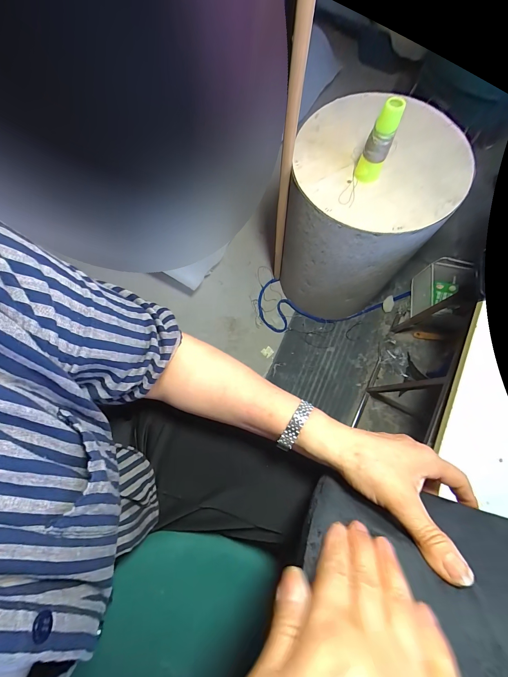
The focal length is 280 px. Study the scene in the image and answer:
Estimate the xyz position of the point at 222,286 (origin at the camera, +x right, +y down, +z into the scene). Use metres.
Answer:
(-0.098, -0.165, 0.868)

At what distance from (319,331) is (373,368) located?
17.8cm

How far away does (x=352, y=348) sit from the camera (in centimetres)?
78.1

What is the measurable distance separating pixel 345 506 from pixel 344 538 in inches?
1.36

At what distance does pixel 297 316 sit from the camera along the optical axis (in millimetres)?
818

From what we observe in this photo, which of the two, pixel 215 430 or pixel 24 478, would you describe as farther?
pixel 215 430

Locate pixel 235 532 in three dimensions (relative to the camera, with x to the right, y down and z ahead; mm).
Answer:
(-21, 216, 308)

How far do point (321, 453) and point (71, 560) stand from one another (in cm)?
18.0

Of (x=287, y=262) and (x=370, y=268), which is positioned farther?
(x=287, y=262)

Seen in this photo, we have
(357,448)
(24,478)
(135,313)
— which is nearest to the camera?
(24,478)

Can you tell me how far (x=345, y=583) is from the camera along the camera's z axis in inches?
5.97

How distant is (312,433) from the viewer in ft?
0.770

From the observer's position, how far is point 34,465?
5.60 inches

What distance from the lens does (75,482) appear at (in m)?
0.167

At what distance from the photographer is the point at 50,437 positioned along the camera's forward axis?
0.518ft

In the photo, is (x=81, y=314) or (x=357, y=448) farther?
(x=357, y=448)

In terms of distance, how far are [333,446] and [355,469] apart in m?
0.023

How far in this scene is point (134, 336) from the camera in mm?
229

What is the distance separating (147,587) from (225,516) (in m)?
0.119

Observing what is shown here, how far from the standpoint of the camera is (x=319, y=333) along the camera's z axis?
80.0cm

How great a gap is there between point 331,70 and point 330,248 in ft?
2.484

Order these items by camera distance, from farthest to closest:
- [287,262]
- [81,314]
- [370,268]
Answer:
[287,262] → [370,268] → [81,314]

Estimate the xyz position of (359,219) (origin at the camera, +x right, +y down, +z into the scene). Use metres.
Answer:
(0.163, -0.184, 0.427)
